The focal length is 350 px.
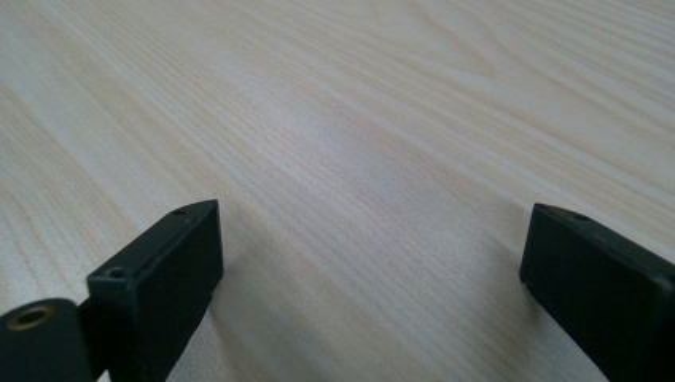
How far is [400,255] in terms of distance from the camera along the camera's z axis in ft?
0.34

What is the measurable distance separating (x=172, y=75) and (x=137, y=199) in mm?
55

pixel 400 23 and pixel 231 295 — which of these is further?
pixel 400 23

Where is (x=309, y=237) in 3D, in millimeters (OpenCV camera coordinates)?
(-8, 15, 107)

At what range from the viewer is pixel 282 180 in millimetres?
116

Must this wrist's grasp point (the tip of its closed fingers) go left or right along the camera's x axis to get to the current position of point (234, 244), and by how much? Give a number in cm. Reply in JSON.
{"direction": "left", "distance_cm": 4.0}

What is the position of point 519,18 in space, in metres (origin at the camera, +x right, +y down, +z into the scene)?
(0.082, -0.077, 0.154)

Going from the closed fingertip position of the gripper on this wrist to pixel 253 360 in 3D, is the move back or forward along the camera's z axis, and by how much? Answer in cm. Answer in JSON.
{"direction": "back", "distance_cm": 2.1}

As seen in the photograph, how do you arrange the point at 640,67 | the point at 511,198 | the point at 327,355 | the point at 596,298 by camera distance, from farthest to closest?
the point at 640,67 > the point at 511,198 > the point at 327,355 > the point at 596,298

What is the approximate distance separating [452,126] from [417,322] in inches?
2.78

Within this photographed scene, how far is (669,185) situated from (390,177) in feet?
0.30

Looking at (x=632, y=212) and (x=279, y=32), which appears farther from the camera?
(x=279, y=32)

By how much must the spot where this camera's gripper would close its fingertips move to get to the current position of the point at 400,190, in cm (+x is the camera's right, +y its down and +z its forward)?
(1.2, -0.7, 0.2)

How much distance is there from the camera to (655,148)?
122 mm

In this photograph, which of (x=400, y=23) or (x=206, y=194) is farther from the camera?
(x=400, y=23)

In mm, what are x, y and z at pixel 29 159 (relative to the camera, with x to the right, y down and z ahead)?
(-107, -11, 120)

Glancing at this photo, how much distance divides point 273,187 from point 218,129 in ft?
0.11

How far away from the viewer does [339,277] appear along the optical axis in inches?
3.99

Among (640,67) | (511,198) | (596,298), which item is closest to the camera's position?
(596,298)

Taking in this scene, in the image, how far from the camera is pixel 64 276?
101mm

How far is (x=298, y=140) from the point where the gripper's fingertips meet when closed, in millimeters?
35

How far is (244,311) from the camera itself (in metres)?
0.10

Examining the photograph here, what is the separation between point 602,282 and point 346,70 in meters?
0.11

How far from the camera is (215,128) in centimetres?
12.6

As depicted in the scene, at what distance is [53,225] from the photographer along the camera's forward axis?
0.357 feet

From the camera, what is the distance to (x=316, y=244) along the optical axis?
0.348 feet

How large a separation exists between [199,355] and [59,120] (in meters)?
0.10
